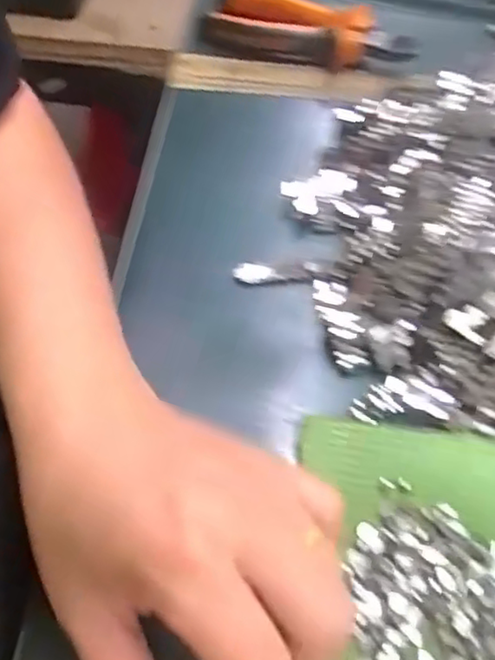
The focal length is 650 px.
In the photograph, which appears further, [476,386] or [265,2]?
[265,2]

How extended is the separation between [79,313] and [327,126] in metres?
0.232

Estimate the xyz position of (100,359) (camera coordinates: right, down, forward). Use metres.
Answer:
(-0.056, 0.011, 0.243)

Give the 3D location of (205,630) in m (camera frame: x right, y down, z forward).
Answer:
(-0.012, 0.080, 0.171)

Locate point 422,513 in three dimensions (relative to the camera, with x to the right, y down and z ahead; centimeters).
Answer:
(7.0, 7.4, 26.5)

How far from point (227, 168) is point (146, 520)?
9.90 inches

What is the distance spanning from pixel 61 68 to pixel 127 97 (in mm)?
61

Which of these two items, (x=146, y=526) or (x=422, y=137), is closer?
(x=146, y=526)

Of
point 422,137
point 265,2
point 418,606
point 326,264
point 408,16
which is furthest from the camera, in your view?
point 408,16

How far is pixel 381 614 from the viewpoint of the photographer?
0.783ft

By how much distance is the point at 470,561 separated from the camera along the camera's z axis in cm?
25.3

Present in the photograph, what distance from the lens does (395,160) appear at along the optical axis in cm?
37.8

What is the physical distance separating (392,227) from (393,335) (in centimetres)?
6.0

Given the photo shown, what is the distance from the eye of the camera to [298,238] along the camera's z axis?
0.363m

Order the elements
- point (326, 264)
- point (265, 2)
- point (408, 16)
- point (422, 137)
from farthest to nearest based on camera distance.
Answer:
point (408, 16) → point (265, 2) → point (422, 137) → point (326, 264)

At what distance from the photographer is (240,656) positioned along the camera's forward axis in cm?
17.2

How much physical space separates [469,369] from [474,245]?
0.193ft

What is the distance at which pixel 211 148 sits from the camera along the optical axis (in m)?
0.390

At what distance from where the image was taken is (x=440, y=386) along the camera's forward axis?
0.303m

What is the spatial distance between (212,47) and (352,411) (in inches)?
12.18

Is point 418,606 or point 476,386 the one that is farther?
point 476,386

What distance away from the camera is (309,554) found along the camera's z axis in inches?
7.42

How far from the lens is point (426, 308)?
30.9 centimetres
